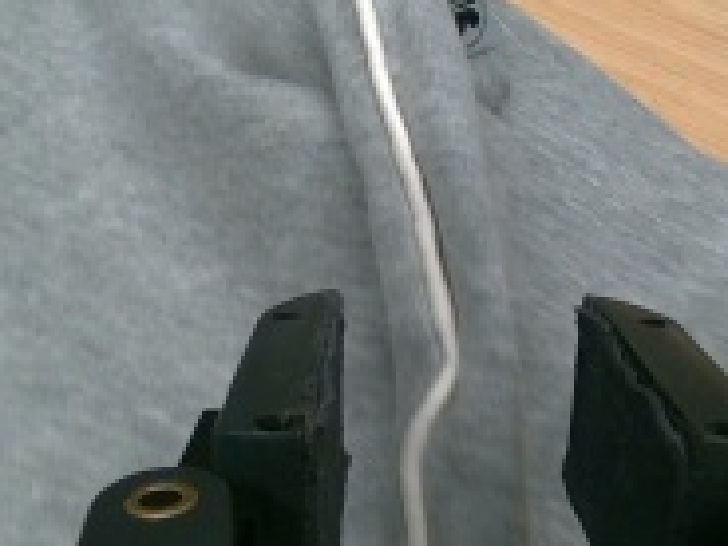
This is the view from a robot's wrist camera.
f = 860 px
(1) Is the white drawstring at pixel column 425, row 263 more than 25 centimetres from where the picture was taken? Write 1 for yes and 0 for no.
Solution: 0
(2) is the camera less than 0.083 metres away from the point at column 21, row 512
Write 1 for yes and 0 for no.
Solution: 0
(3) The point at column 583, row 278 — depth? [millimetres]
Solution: In camera coordinates, the point at column 583, row 278 has a depth of 159 millimetres.
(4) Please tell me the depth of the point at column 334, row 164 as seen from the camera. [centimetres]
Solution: From the lens, the point at column 334, row 164 is about 15.2 centimetres away.
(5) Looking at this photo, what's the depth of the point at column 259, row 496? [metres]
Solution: Seen from the camera, the point at column 259, row 496 lies at a depth of 0.073 metres.
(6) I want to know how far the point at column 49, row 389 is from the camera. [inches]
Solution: From the lens, the point at column 49, row 389 is about 5.4 inches away.
